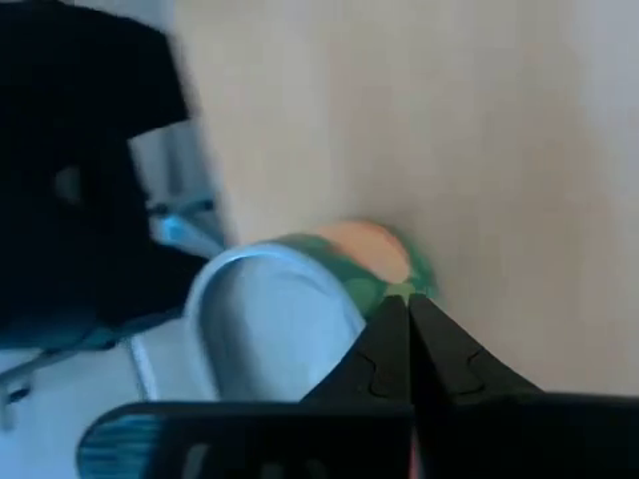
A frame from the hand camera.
Input: How far off is the surface at <297, 36> from whoever took this picture?
Output: Estimated at 15.9cm.
Input: From where the camera stands, is the surface at <298, 77> or the surface at <377, 292> closer?
Output: Looks like the surface at <377, 292>.
Input: Estimate how far from the lens the surface at <461, 68> is.
Output: Maybe 13.2cm.
Input: In this picture, how far from the camera is the surface at <570, 153>?
Output: Its depth is about 12.0cm.
Input: How far back from the lens is the surface at <409, 23>?
Output: That's 13.8cm.
Input: what depth is the surface at <559, 156> at
Output: Estimated at 12.1cm.
Input: How far do you reckon the surface at <461, 68> is from the surface at <409, 23>?
Output: ~2.3cm
Input: Distance, the surface at <297, 36> to the surface at <559, 156>?
Output: Around 10.1cm.
